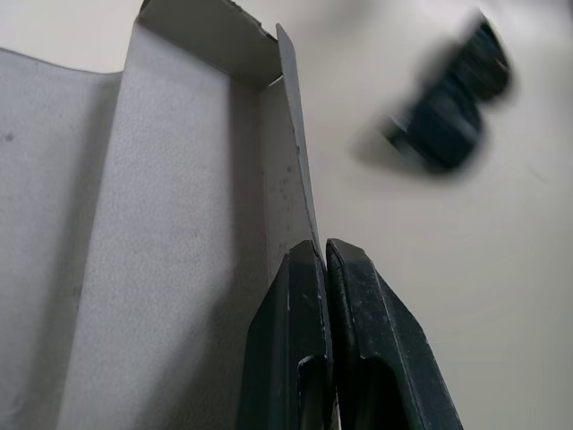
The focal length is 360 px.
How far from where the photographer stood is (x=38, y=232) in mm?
99

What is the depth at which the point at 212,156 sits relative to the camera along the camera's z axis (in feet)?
0.417

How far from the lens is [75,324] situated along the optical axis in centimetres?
7.7

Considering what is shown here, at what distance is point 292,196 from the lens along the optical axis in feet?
0.371

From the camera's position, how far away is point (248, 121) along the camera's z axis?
0.146 metres

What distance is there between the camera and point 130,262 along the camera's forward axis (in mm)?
90

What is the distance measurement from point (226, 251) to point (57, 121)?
0.254ft

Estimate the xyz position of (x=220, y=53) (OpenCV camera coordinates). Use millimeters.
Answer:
(-27, -66, 143)

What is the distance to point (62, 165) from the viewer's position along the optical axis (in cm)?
11.4

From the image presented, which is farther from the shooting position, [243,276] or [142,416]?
[243,276]

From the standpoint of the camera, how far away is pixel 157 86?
0.128m

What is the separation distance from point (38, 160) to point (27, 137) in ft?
0.034

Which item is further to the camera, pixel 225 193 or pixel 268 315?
pixel 225 193

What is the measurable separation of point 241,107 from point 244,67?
0.057 ft

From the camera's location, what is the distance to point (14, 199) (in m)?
0.100

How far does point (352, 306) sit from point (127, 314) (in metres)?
0.054

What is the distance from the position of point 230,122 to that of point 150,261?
2.74 inches

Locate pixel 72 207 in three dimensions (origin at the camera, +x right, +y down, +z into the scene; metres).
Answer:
(-0.067, -0.003, 0.108)

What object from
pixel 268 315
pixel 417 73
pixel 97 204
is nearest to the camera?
pixel 268 315

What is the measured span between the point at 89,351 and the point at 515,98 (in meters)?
0.268

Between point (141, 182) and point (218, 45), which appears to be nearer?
point (141, 182)

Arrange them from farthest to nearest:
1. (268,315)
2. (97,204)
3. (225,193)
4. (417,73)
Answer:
(417,73)
(225,193)
(97,204)
(268,315)

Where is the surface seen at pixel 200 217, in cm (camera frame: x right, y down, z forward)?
(-2.7, 0.1, 11.1)
